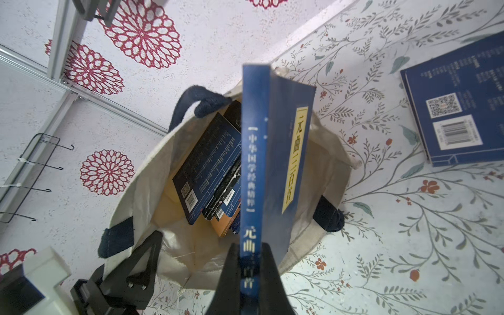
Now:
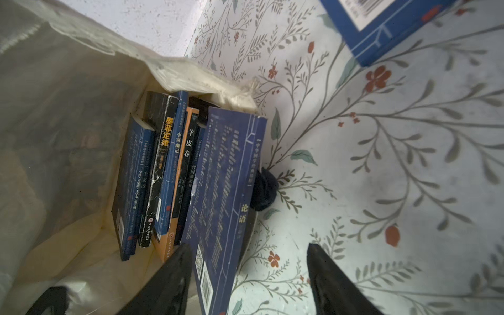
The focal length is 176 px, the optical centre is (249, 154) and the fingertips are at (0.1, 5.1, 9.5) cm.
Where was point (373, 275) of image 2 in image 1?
[396, 292]
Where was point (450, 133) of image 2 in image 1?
[462, 235]
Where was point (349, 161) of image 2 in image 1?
[398, 224]
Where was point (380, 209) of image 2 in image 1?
[410, 259]
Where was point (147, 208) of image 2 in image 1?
[221, 193]
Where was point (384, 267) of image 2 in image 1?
[404, 290]
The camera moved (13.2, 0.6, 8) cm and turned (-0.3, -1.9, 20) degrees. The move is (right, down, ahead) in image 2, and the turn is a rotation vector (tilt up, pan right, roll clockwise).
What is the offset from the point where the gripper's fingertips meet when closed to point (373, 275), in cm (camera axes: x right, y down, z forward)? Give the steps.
Match in image 1: (396, 292)
Lens distortion: small
Without the rotation = (396, 292) rotated by (0.3, 1.9, -20) degrees = (445, 234)
Disparity in x = 445 - 373 = 72 px
Pixels from centre = 445 - 249 = 196 px
Depth = (focal length · move right - pixels from centre · move ahead) / disparity = (176 · 13.2 - 196 · 8) / 72 = (2323.2 - 1568) / 72 = 755.2 / 72 = 10.5 cm
Right of the camera ≈ 7.4 cm
Down from the camera ≈ 6.8 cm
From the fingertips = (right, down, depth) - fingertips = (7.4, 6.8, 10.5) - (0.1, 5.1, 9.5) = (7.3, 1.7, 1.0) cm
Between the fingers? no
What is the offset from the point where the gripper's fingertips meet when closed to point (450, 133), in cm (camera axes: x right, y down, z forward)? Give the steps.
Match in image 1: (462, 235)
Lens distortion: small
Without the rotation = (462, 235) rotated by (0.3, 1.9, -20) degrees = (492, 155)
Disparity in x = 492 - 450 = 42 px
Pixels from centre = 492 - 249 = 243 px
Depth = (focal length · move right - pixels from centre · move ahead) / disparity = (176 · 13.2 - 243 · 8) / 42 = (2323.2 - 1944) / 42 = 379.2 / 42 = 9.0 cm
Right of the camera = (x - centre x) · depth / focal length = (450 - 249) · 9.0 / 176 = 10.3 cm
Down from the camera = (y - centre y) · depth / focal length = (133 - 154) · 9.0 / 176 = -1.1 cm
From the fingertips = (right, down, depth) - fingertips = (10.3, -1.1, 9.0) - (0.1, 5.1, 9.5) = (10.2, -6.2, -0.5) cm
Between the fingers? no
